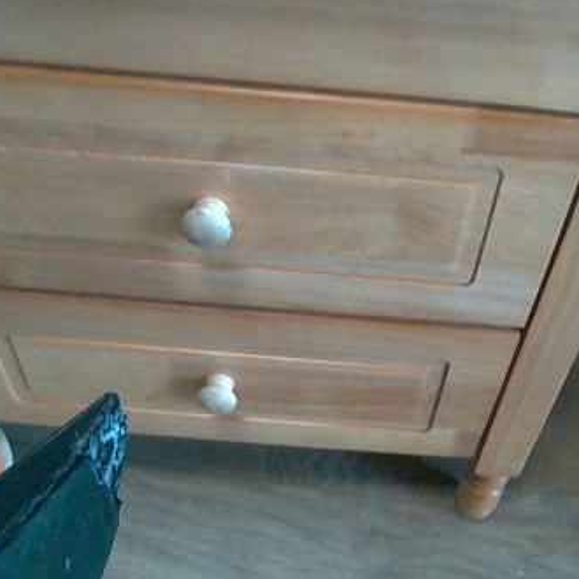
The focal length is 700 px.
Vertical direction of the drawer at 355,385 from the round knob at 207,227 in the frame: down
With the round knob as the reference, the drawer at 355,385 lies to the right in the picture.
